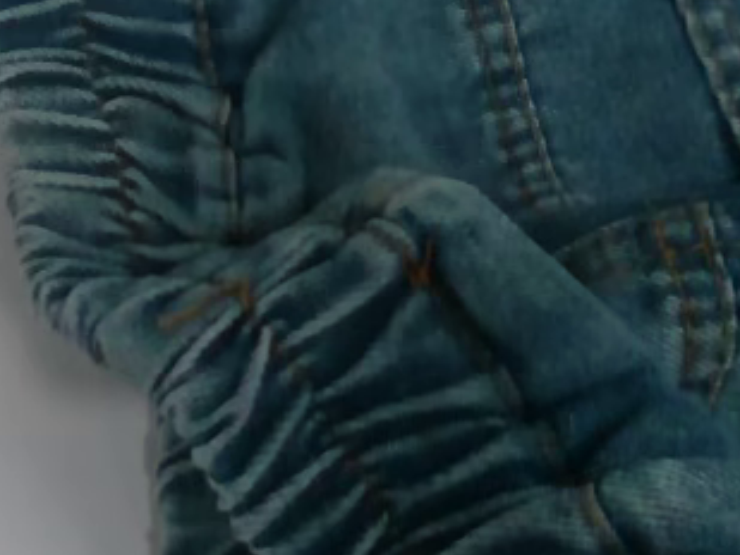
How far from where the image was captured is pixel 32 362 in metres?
0.255

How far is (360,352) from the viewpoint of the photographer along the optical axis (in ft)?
0.758

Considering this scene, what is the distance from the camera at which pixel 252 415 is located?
0.229 m

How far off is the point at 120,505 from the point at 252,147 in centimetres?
6.8

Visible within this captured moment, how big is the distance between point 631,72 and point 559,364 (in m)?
0.082

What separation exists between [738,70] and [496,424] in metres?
0.103

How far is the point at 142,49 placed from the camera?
26.7 cm

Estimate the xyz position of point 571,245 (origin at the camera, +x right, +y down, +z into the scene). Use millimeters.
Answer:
(36, -6, 270)

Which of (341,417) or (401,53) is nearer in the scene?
(341,417)

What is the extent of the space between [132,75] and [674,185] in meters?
0.104

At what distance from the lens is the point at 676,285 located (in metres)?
0.267

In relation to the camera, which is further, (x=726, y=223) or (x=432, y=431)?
(x=726, y=223)

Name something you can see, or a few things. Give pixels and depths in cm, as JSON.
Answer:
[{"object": "waist", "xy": [108, 87], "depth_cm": 26.3}]

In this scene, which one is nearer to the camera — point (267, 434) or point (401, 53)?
point (267, 434)

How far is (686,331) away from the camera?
0.264 meters

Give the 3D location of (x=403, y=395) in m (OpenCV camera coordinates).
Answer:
(0.005, 0.018, 0.230)

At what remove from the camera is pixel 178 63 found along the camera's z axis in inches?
10.52

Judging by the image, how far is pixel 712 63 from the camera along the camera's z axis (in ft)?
0.954
